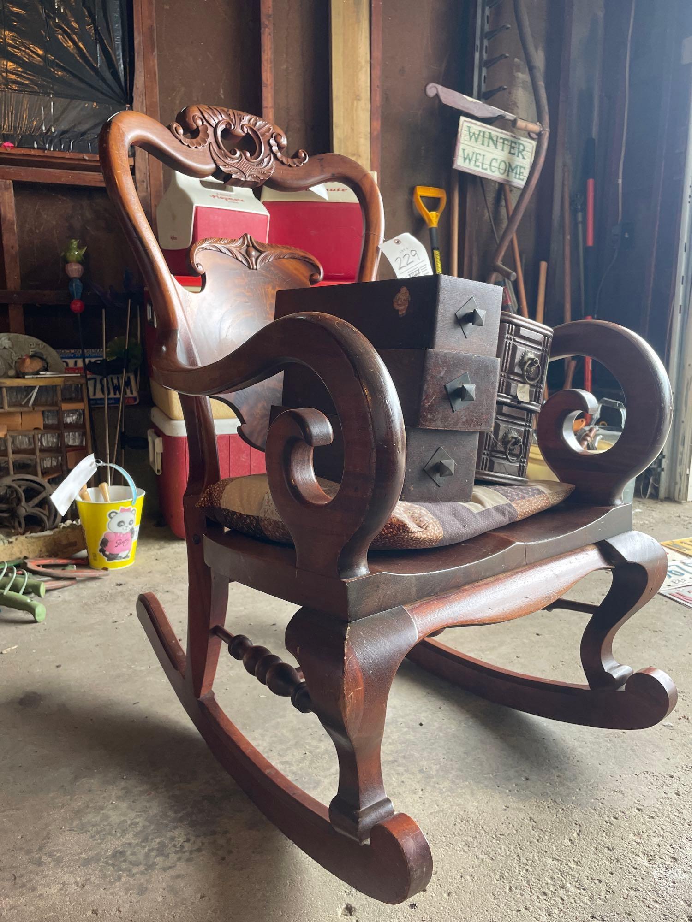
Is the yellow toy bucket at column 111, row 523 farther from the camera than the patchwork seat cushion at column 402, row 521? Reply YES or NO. YES
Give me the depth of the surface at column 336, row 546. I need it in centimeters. 86.5 cm
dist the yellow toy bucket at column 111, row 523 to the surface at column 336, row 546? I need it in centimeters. 99.6 cm
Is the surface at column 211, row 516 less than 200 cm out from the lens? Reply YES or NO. YES
